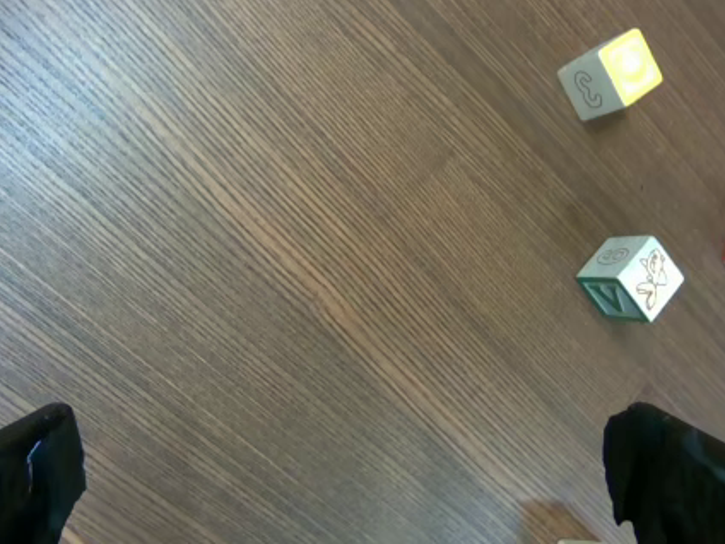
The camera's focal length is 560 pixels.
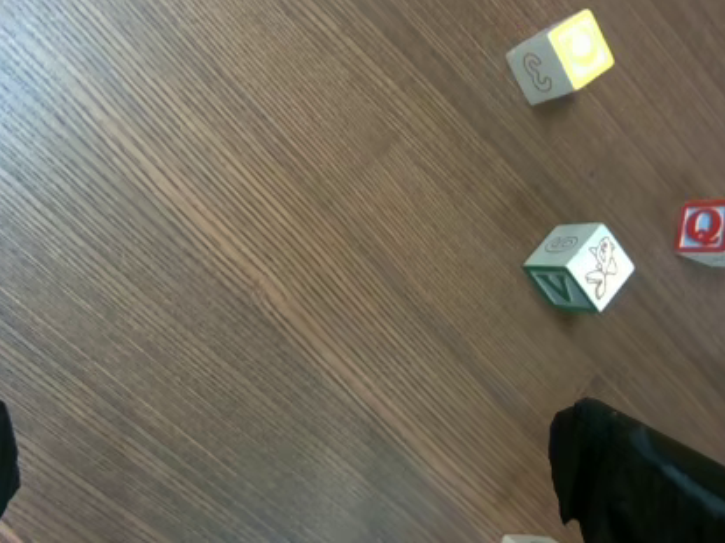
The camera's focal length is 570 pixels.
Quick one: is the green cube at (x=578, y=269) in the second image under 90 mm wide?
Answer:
Yes.
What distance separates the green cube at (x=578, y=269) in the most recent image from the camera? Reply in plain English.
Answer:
The green cube at (x=578, y=269) in the most recent image sits 257 mm from the camera.
